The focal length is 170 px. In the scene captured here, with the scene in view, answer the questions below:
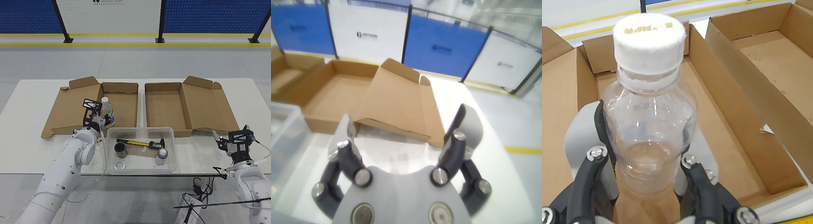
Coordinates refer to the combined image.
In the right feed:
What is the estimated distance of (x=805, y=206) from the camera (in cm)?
22.6

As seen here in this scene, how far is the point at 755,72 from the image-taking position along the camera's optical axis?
27.9cm

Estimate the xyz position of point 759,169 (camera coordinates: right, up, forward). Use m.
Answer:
(0.110, -0.078, 0.241)

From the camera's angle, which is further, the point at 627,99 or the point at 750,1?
the point at 750,1

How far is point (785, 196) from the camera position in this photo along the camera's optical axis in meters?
0.144

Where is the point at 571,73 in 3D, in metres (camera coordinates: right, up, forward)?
(-0.167, 0.061, 0.249)

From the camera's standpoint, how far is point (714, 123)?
11.36 inches

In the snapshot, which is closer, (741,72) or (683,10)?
(741,72)

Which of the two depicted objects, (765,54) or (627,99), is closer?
(627,99)

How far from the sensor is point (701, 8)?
7.256 ft

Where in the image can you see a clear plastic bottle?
[648,122]

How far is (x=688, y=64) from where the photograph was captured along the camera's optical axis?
0.365 m

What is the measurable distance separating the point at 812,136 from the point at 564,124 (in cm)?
30.7

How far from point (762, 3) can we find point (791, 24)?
2.477 meters

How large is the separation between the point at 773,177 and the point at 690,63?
0.817 ft

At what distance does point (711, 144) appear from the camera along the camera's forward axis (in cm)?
26.7

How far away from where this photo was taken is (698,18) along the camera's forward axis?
2.096 metres

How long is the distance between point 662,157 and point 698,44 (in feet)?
0.919
